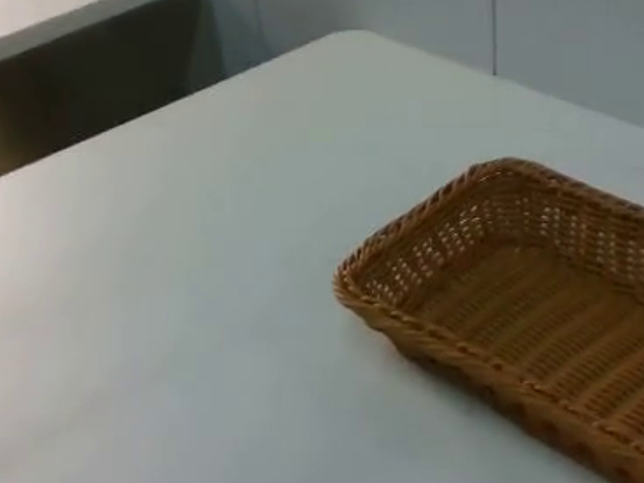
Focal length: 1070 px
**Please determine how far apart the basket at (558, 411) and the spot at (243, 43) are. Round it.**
It's about 93 centimetres.

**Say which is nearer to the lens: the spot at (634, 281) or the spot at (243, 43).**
The spot at (634, 281).

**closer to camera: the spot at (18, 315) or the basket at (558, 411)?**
Pretty sure it's the basket at (558, 411).

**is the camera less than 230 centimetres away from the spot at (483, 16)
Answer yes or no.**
Yes.

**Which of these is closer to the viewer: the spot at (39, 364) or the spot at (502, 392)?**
That would be the spot at (502, 392).

